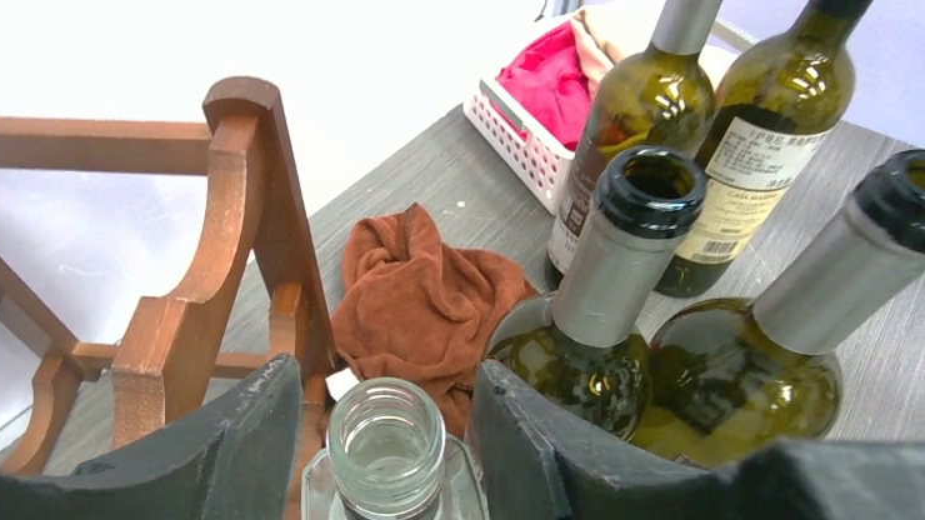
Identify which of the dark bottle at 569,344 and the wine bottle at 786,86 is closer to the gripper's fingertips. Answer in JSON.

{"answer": "dark bottle"}

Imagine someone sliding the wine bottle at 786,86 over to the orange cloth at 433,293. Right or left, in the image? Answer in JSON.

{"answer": "left"}

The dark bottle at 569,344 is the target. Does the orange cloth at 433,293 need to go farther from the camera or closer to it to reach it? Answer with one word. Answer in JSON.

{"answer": "closer"}

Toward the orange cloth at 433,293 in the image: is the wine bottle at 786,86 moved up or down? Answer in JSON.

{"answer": "down"}

